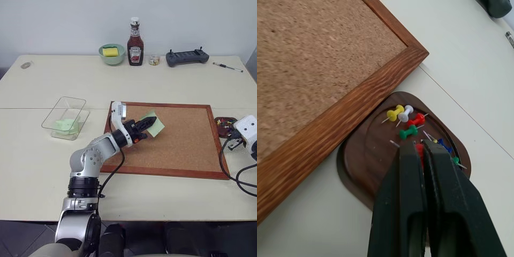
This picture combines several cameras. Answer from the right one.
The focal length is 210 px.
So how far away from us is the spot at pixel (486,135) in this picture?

224 millimetres.

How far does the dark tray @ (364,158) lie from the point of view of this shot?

123 millimetres.

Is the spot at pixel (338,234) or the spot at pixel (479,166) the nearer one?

The spot at pixel (338,234).

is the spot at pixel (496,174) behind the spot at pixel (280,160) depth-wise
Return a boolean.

True

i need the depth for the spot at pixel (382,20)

190 millimetres.

